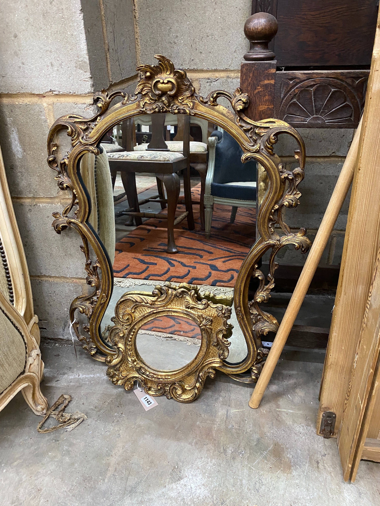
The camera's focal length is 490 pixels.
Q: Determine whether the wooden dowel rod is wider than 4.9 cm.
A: no
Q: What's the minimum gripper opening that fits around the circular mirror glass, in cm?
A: 16.6 cm
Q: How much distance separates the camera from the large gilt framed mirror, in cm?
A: 118.0 cm
